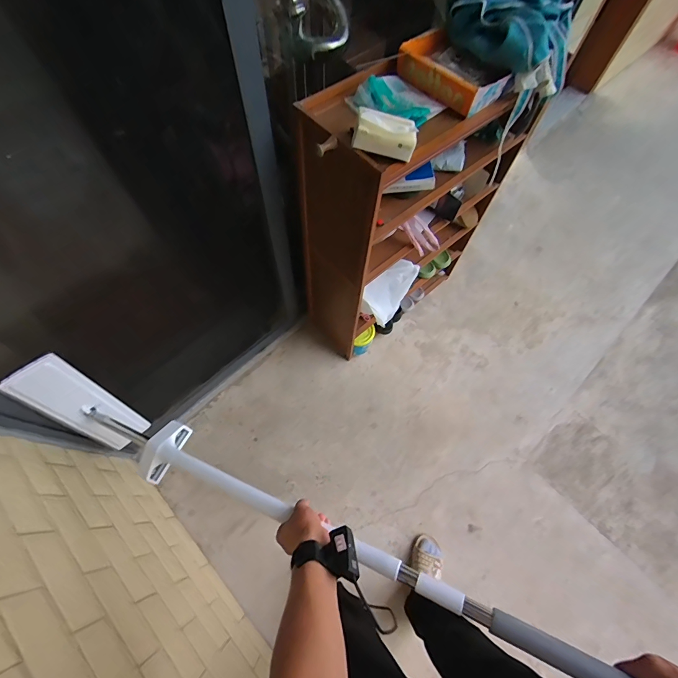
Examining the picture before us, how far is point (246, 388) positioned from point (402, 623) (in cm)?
99.1

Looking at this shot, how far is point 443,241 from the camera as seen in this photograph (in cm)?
143.1

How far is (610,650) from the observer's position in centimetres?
108.3

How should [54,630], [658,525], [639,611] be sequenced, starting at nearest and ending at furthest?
[54,630], [639,611], [658,525]

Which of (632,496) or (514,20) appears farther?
(632,496)

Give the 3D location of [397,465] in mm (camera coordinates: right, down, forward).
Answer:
(231, 503, 1389)

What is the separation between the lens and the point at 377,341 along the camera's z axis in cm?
159.0

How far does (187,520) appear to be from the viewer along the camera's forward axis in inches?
50.30

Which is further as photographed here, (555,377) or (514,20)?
(555,377)

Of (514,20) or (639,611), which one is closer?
(514,20)

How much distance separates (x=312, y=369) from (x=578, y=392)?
124.1cm

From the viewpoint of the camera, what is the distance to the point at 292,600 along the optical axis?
1.454ft

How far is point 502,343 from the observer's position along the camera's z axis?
63.72 inches

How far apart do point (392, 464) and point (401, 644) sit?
1.783ft

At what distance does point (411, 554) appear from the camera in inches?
48.52

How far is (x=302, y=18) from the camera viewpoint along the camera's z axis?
0.929 m

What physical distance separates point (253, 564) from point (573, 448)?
1.404m

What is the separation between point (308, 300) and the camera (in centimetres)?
141.6

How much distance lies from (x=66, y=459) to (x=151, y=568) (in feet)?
1.245

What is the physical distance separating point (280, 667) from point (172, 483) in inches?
44.32

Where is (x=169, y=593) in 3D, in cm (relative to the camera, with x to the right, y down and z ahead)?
(-43.6, 65.6, 90.0)

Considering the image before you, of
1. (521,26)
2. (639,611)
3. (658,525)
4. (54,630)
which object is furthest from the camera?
(658,525)

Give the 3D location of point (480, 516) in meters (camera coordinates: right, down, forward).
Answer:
(0.537, 0.673, 1.322)
